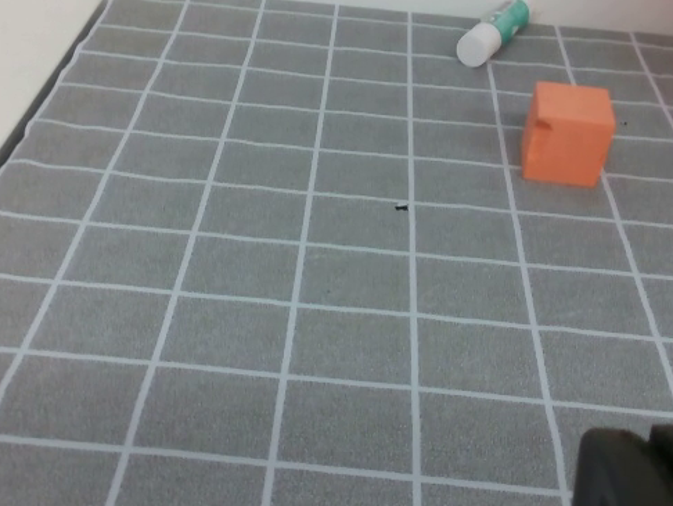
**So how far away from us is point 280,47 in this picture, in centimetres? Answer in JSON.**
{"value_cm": 54}

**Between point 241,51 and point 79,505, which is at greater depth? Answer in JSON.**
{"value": "point 241,51"}

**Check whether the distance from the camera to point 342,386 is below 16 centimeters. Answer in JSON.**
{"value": false}

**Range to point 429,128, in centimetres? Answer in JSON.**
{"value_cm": 47}

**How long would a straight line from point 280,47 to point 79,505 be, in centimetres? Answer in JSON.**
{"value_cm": 35}

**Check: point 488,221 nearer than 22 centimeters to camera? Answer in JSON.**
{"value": false}

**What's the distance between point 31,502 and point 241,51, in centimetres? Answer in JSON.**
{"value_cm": 34}

